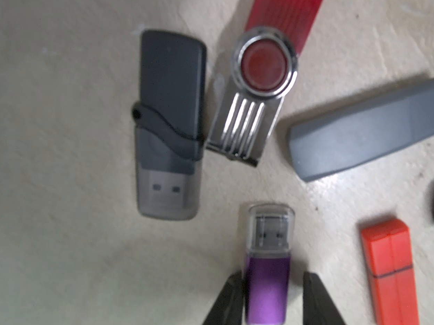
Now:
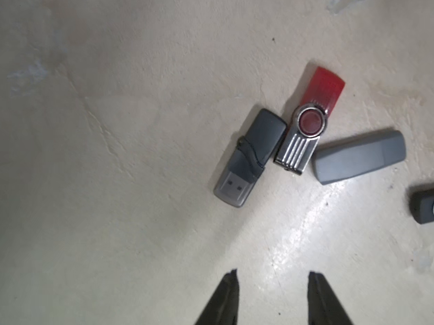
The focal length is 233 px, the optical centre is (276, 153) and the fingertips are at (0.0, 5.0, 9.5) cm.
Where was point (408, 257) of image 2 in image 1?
out of view
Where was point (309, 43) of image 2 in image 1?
out of view
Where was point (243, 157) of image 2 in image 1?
[155, 138]
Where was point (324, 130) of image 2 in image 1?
[293, 82]
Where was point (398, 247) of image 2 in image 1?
[428, 261]
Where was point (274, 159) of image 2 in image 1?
[207, 144]
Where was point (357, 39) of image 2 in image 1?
out of view
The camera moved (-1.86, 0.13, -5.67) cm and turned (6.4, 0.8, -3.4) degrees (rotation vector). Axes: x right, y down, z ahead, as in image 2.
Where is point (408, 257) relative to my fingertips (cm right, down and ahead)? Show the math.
Match in image 1: out of view, so can't triangulate
Depth by eye ≈ 15.5 cm
Right of the camera ≈ 8.8 cm
Down from the camera ≈ 6.5 cm
Offset = (right, down, depth) - fingertips = (8.8, 6.5, 15.5) - (0.0, 5.0, 9.5) = (8.8, 1.5, 6.0) cm
Would closing now pinch that exact spot? no
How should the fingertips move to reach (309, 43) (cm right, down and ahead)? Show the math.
Match in image 1: out of view, so can't triangulate
Depth by eye ≈ 12.2 cm
Right of the camera ≈ 1.7 cm
Down from the camera ≈ -5.4 cm
Offset = (right, down, depth) - fingertips = (1.7, -5.4, 12.2) - (0.0, 5.0, 9.5) = (1.7, -10.4, 2.7) cm
Would closing now pinch that exact spot? no
